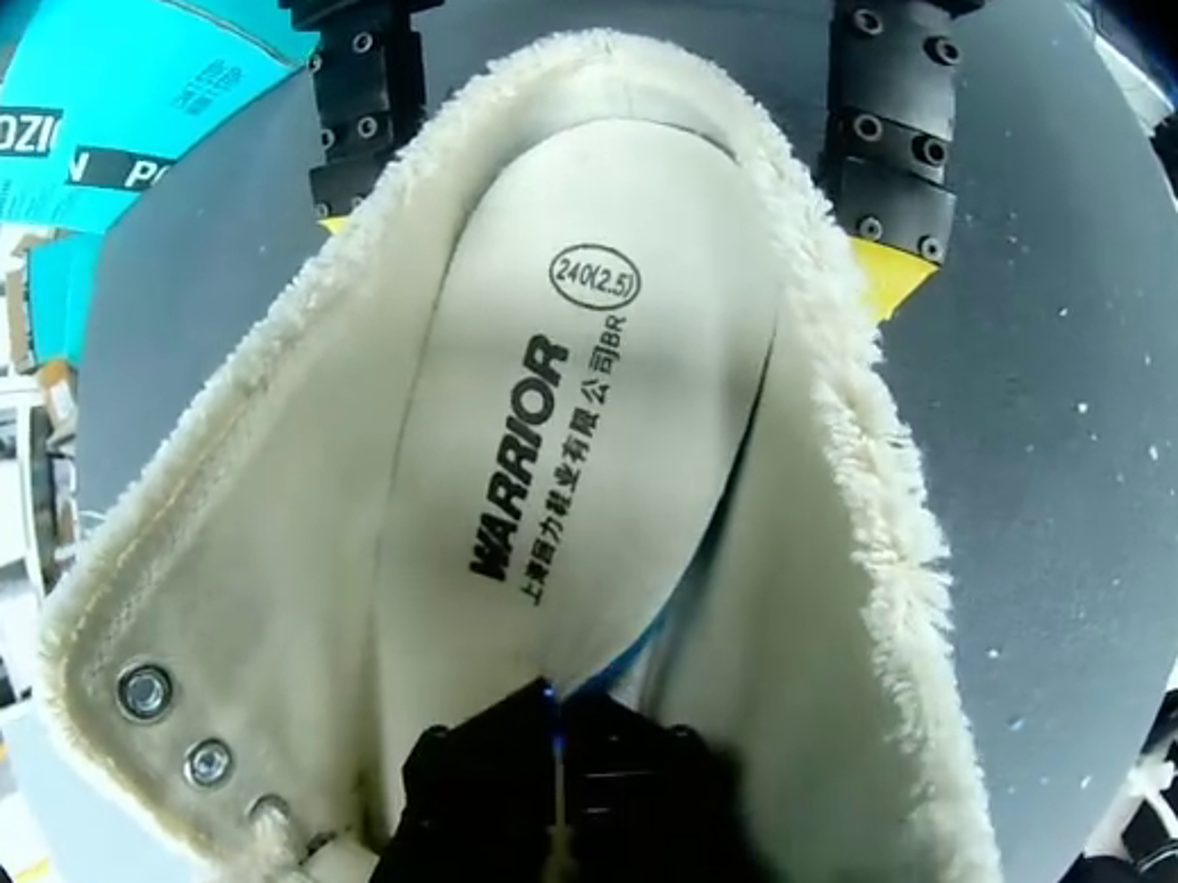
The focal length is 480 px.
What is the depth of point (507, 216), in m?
0.078
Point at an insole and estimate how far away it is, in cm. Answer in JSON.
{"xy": [591, 371], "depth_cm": 8.3}
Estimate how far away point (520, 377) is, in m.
0.085
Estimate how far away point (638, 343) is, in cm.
8.0
